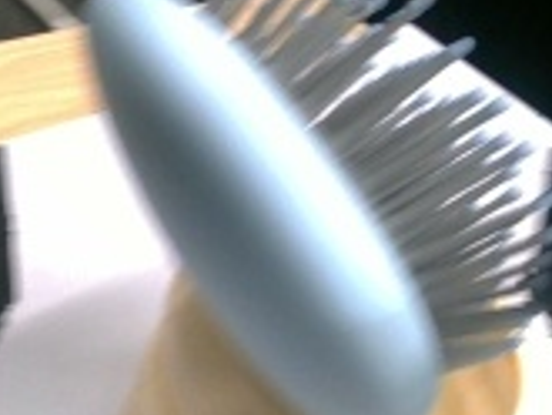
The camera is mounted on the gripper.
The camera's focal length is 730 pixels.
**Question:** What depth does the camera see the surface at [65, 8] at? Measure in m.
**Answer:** Depth: 1.661 m.

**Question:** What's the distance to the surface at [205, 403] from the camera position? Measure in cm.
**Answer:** 17.0 cm.

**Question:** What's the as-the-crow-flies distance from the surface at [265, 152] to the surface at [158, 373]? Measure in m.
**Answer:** They're about 0.114 m apart.

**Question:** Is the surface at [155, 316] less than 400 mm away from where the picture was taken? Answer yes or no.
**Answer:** Yes.

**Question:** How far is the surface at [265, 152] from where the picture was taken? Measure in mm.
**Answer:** About 101 mm from the camera.

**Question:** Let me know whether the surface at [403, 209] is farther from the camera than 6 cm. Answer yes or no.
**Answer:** Yes.

